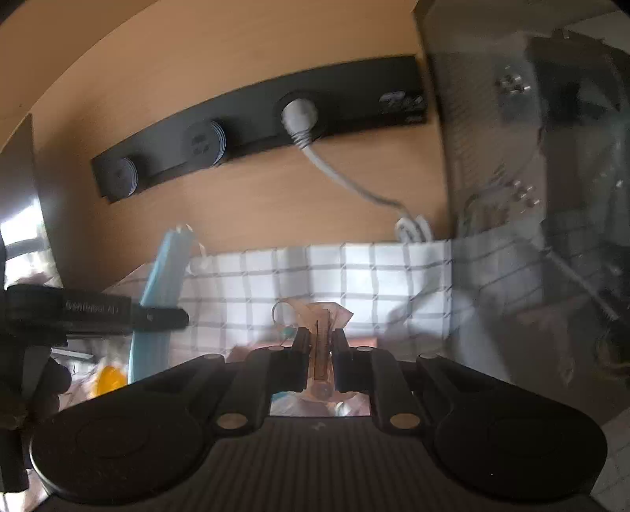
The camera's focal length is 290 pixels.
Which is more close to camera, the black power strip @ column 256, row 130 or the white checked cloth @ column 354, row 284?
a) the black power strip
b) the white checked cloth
a

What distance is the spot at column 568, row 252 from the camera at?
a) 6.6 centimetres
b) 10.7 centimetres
b

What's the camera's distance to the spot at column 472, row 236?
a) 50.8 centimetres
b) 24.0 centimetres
b

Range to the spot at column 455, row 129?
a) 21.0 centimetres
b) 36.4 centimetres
a

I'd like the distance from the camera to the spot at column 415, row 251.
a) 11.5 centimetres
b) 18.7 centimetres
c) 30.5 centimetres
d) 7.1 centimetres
c

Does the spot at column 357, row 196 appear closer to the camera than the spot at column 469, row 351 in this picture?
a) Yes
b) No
b

